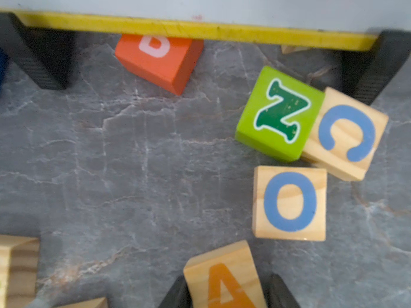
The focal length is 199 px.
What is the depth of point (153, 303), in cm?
9.9
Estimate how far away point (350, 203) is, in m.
0.10
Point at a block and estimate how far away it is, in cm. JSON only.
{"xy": [226, 291], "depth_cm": 8.7}
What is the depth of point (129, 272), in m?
0.10
